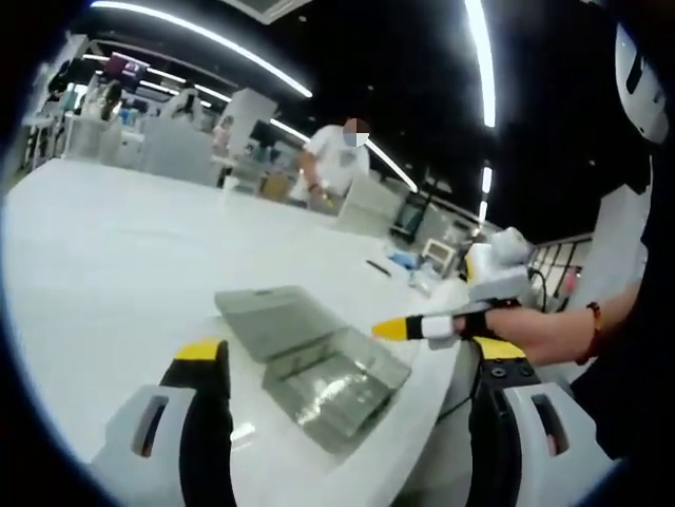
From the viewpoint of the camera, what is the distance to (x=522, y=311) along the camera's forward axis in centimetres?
17.2

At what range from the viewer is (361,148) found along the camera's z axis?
1.711 m

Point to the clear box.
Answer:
[335, 388]

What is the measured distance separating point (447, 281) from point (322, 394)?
1298 mm

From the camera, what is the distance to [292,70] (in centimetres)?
314.5

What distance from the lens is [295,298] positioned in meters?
0.370

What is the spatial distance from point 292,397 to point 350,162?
5.605 ft

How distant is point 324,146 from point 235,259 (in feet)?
4.637

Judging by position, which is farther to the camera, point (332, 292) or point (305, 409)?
point (332, 292)

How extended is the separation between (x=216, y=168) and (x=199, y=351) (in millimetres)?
3034

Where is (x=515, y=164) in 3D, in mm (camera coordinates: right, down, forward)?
(2986, -1444, 2966)

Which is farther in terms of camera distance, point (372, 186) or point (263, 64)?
point (263, 64)

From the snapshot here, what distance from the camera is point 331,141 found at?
1613mm

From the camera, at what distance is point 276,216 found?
3.207 ft

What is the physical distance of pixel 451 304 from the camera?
33.34 inches

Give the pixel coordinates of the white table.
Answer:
(95, 264)

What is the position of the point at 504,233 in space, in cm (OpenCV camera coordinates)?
(16.9, -1.3, 19.8)

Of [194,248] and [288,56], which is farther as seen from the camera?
[288,56]

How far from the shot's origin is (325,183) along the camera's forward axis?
164.2 cm
